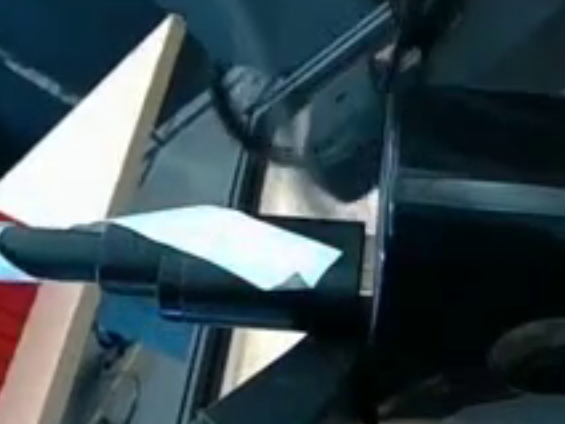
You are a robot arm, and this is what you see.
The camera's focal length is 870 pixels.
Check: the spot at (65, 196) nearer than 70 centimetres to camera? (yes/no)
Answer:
no
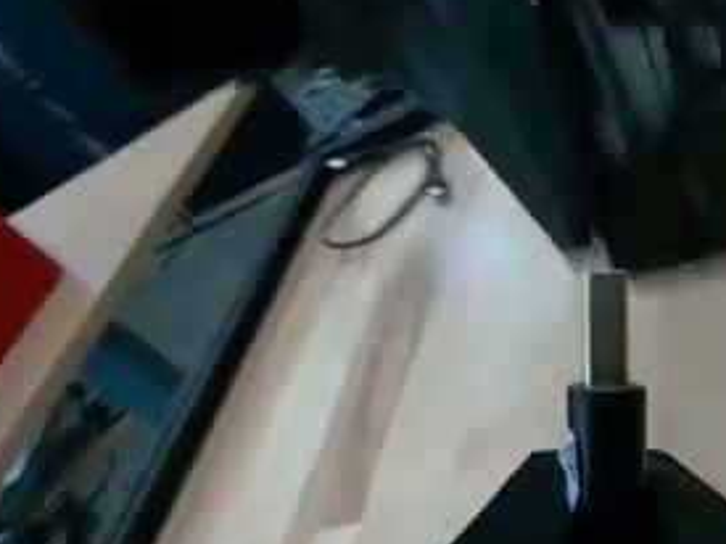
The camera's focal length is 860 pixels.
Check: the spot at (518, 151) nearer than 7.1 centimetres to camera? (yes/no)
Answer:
no
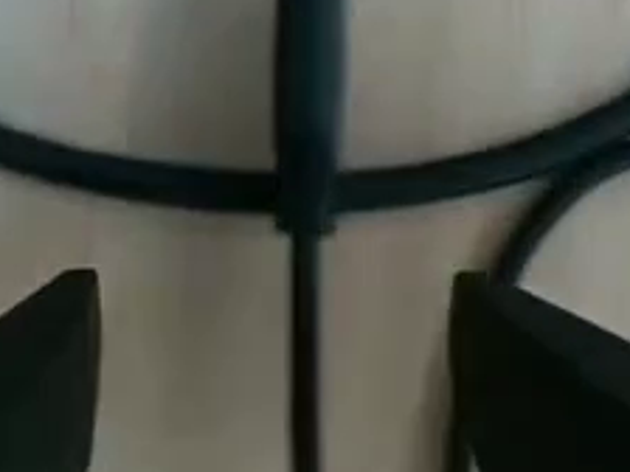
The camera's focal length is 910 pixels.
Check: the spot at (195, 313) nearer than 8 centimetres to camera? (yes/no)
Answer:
no
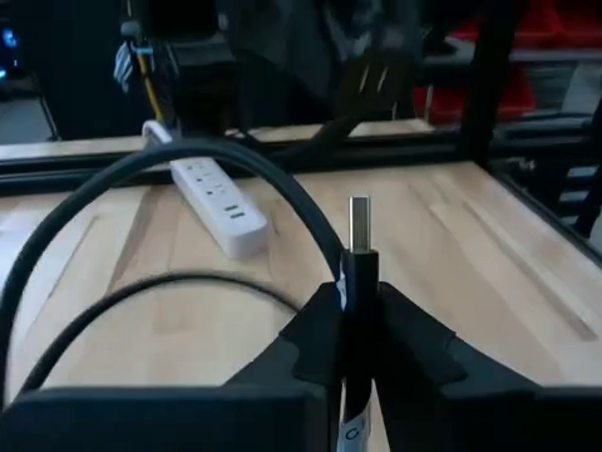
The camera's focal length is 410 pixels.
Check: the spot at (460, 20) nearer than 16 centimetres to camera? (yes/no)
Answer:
no
